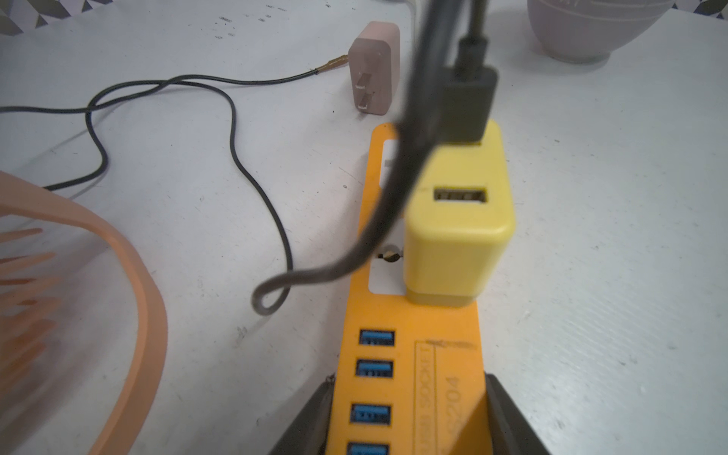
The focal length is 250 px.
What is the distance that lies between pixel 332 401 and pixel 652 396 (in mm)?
134

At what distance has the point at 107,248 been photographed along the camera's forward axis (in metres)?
0.147

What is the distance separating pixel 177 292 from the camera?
0.133 metres

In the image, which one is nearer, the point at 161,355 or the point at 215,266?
the point at 161,355

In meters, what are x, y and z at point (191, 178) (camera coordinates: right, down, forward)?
(-0.122, -0.034, 0.172)

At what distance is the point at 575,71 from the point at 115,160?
1.223ft

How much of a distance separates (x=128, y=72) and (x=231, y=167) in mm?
179

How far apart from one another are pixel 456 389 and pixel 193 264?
0.467 feet

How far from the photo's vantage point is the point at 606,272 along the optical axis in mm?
134

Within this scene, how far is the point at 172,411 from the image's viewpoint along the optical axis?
0.108 m

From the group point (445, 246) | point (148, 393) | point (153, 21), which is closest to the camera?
point (445, 246)

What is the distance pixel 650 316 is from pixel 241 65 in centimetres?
33.9

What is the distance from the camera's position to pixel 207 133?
19.4 cm

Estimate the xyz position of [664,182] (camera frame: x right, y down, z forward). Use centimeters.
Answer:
(18.7, -3.0, 16.1)

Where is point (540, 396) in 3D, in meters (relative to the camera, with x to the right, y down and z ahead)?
(0.071, 0.065, 0.108)

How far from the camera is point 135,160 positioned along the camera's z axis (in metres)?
0.182

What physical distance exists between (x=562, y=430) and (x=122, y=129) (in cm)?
32.7

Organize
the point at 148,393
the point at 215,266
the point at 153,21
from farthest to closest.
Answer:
the point at 153,21 > the point at 215,266 > the point at 148,393

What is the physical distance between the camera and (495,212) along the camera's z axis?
0.220ft

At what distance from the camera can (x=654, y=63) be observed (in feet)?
0.741

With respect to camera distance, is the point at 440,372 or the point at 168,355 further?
the point at 168,355

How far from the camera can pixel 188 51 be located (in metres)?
0.257
